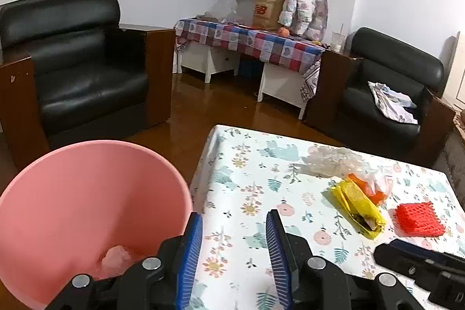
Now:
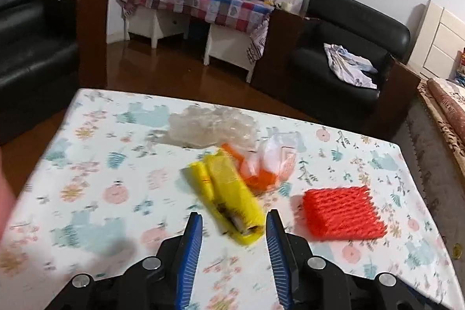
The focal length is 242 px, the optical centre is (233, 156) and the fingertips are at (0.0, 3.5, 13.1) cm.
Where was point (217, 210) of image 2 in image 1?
[353, 217]
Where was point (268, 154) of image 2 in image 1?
[379, 181]
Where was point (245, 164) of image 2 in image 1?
[367, 187]
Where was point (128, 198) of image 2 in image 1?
[295, 212]
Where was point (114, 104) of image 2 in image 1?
[254, 141]
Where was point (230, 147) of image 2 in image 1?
[354, 176]
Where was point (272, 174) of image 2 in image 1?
[382, 194]
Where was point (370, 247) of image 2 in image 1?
[436, 241]
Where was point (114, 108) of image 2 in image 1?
[254, 144]
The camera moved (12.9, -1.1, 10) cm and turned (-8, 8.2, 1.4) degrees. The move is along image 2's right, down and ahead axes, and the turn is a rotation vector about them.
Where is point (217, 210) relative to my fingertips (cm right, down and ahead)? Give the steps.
Same point in image 1: (353, 217)
Lens distortion: too large to triangulate
Estimated depth ≈ 21.3 cm
Right of the camera = (x - centre x) · depth / focal length = (217 - 233) · 21.3 / 242 = -1.4 cm
Down from the camera = (y - centre y) · depth / focal length = (210 - 156) · 21.3 / 242 = 4.8 cm
From the fingertips = (right, down, depth) - fingertips = (-1.4, 4.8, 21.3) - (0.0, 3.5, 13.1) = (-1.4, 1.3, 8.2) cm
Between the fingers? no
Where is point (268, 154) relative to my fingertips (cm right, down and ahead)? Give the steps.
Same point in image 1: (379, 181)
Lens distortion: too large to triangulate
Estimated depth ≈ 22.6 cm
Right of the camera = (x - centre x) · depth / focal length = (268 - 233) · 22.6 / 242 = 3.3 cm
Down from the camera = (y - centre y) · depth / focal length = (154 - 156) · 22.6 / 242 = -0.2 cm
From the fingertips = (right, down, depth) - fingertips = (3.3, -0.2, 22.6) - (0.0, 3.5, 13.1) = (3.3, -3.7, 9.5) cm
Between the fingers? no
